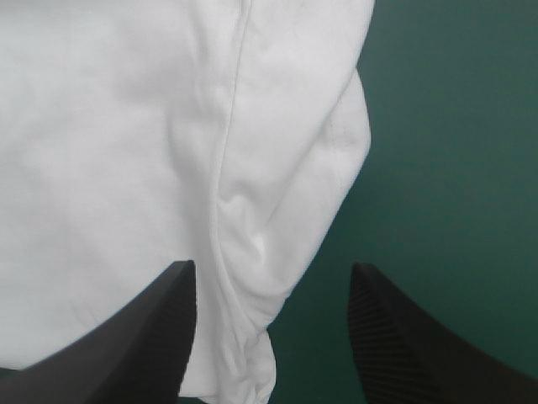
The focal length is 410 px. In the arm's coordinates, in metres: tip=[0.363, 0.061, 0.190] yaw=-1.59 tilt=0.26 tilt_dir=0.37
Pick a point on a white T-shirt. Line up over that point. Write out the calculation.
White T-shirt: pixel (174, 130)
Where the gripper would land: (288, 224)
Error right in the picture ≈ -0.061 m
Error up in the picture ≈ 0.047 m
Picture right, in the arm's axes = (cos(yaw), sin(yaw)) = (cos(-1.59), sin(-1.59)) = (-0.019, -1.000)
Picture up, in the arm's axes = (-sin(yaw), cos(yaw)) = (1.000, -0.019)
Move = error right × picture right + error up × picture up = -0.061 × (-0.019, -1.000) + 0.047 × (1.000, -0.019) = (0.048, 0.060) m
Target = tip + move = (0.363, 0.061) + (0.048, 0.060) = (0.411, 0.121) m
Distance to move = √(0.048² + 0.060²) = 0.077 m
Lined up already (within 0.02 m)? 0.077 ≥ 0.02, so no
